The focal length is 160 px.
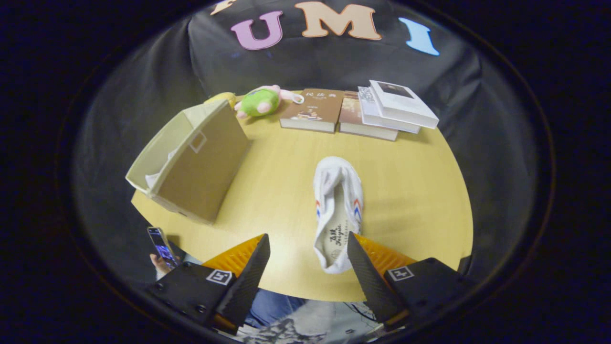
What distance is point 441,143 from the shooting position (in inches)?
16.25

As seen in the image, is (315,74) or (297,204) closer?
(297,204)

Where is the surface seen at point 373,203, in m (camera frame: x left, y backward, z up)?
(-0.139, -0.313, -0.064)

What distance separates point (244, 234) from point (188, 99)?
0.937m

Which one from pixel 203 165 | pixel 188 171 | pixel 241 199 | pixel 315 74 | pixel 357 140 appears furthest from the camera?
pixel 315 74

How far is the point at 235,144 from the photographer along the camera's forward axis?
0.355 metres

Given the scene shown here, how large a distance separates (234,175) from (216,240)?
0.628 ft

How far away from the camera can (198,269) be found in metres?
0.060

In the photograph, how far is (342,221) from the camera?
0.854ft

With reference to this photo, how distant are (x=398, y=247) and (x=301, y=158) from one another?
327 mm

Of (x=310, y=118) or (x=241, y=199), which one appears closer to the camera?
(x=241, y=199)

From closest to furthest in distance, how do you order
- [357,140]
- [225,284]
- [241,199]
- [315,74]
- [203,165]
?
[225,284] < [203,165] < [241,199] < [357,140] < [315,74]

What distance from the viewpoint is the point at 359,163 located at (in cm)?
37.3

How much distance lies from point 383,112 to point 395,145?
12.0cm

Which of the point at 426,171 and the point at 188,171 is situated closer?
the point at 188,171

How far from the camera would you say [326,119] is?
42.0 cm

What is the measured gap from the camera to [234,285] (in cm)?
5.9

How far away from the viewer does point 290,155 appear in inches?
15.62

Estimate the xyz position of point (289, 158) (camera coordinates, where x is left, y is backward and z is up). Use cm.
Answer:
(4.8, -39.0, 5.6)

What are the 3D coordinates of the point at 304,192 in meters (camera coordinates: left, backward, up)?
(0.010, -0.337, -0.036)

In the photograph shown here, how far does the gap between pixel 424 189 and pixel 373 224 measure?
0.183 meters

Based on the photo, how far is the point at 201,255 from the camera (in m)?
0.253

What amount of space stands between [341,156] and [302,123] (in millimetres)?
164
